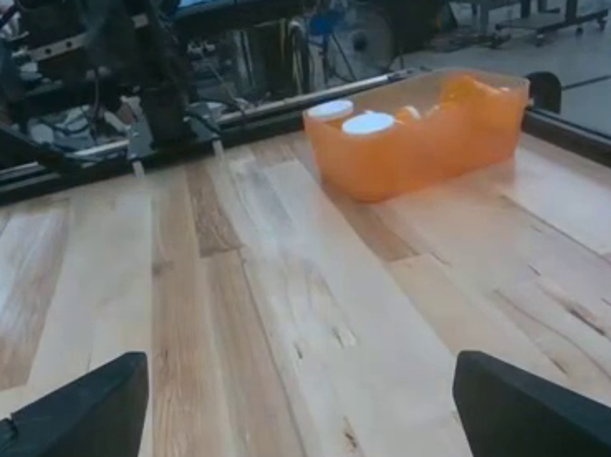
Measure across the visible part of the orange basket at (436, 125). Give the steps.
Physical size: about 20.2 cm
Edge pixels: (317, 162), (528, 99)
Size in the image = sqrt((528 - 317)^2 + (162 - 99)^2) = 220 px
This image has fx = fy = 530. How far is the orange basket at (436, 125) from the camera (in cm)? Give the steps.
Distance = focal length * physical size / size in the image = 530 * 20.2 / 220 = 48.7 cm
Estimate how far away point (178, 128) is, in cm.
70.3
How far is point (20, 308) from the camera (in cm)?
45.6
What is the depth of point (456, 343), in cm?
31.2
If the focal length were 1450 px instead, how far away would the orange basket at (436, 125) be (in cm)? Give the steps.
Distance = focal length * physical size / size in the image = 1450 * 20.2 / 220 = 133.1 cm
